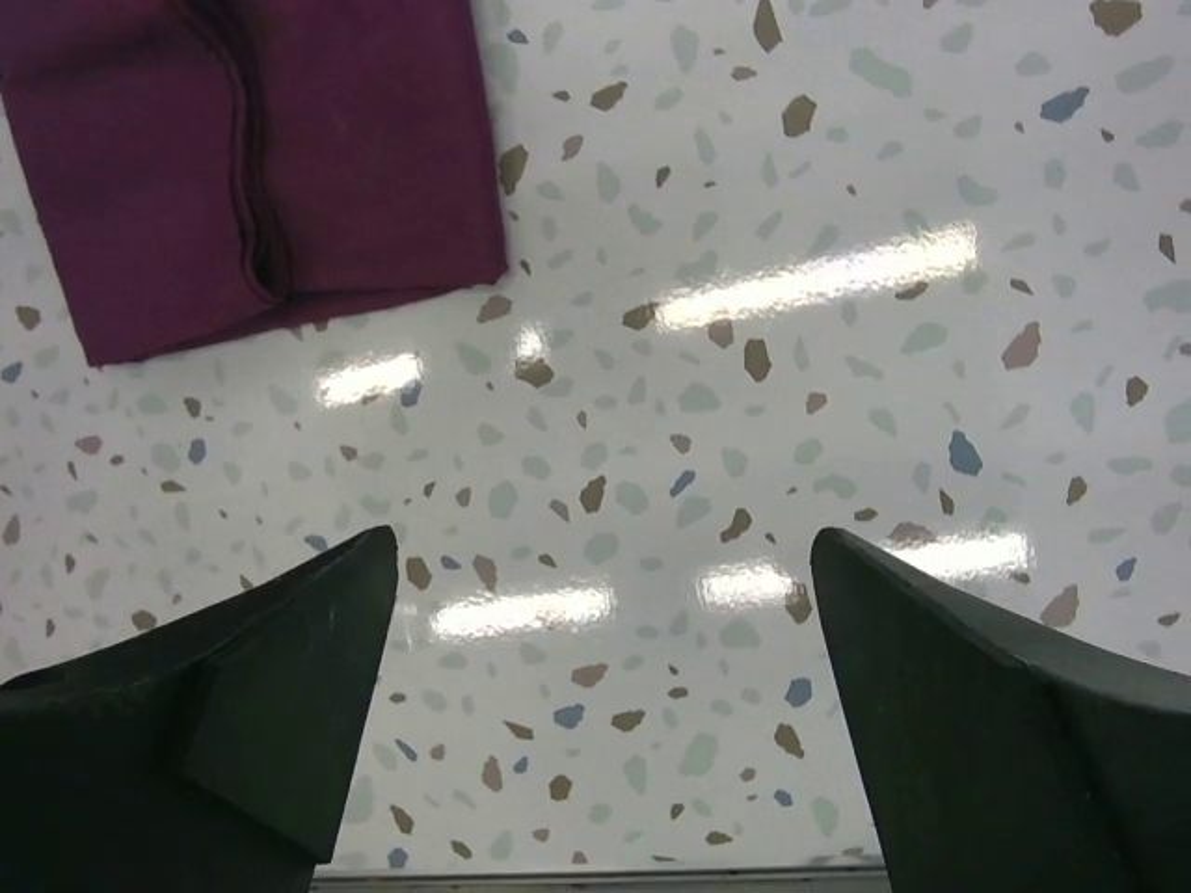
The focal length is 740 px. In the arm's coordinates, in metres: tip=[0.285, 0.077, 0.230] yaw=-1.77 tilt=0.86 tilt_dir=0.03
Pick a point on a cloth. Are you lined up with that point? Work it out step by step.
Cloth: at (246, 166)
Where the gripper would land if lowered straight down: (722, 474)
Offset right in the picture ≈ -0.242 m
Offset up in the picture ≈ 0.159 m
Picture right, in the arm's axes = (cos(yaw), sin(yaw)) = (cos(-1.77), sin(-1.77)) = (-0.198, -0.980)
Picture up, in the arm's axes = (-sin(yaw), cos(yaw)) = (0.980, -0.198)
Move = offset right × picture right + offset up × picture up = -0.242 × (-0.198, -0.980) + 0.159 × (0.980, -0.198) = (0.204, 0.206) m
New position = tip + move = (0.285, 0.077) + (0.204, 0.206) = (0.489, 0.283) m
Distance to move = √(0.204² + 0.206²) = 0.290 m
Lined up (within 0.02 m)? 0.290 ≥ 0.02, so no
